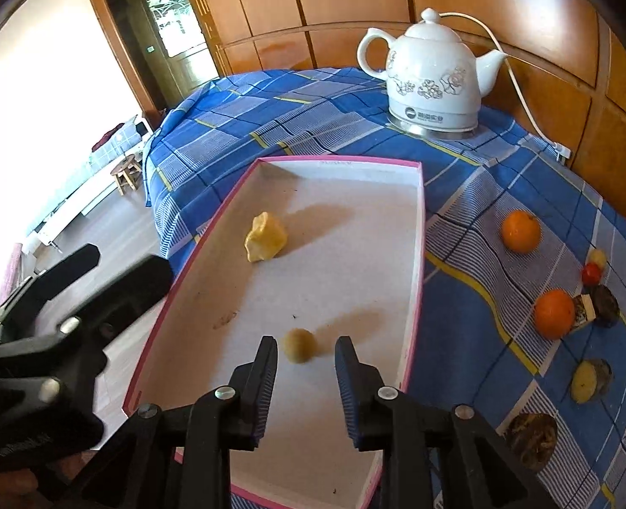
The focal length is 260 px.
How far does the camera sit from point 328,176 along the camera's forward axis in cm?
27.6

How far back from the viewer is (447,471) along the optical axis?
0.154 ft

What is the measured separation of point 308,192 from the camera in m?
0.271

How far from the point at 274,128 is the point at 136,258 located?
111.8 centimetres

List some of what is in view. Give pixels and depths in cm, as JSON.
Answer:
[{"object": "pink-rimmed tray", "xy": [418, 216], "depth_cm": 20.0}, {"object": "small round tan fruit", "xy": [299, 345], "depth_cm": 16.1}]

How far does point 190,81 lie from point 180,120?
3654 mm

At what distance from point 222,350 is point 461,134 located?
0.393m

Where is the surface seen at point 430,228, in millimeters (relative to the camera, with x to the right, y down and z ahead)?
(107, -25, 218)

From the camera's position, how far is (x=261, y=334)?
183 mm

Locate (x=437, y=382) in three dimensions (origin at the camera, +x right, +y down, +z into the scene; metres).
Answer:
(0.078, 0.077, 0.132)

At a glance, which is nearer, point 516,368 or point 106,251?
point 516,368

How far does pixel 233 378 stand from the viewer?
8.1 cm

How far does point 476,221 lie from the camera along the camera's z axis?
196mm

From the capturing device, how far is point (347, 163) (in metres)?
0.257

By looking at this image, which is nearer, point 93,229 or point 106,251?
point 106,251

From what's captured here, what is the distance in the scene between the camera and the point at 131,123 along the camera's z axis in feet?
4.764

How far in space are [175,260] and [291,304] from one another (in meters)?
0.154

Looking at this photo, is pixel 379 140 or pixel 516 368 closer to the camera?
pixel 516 368
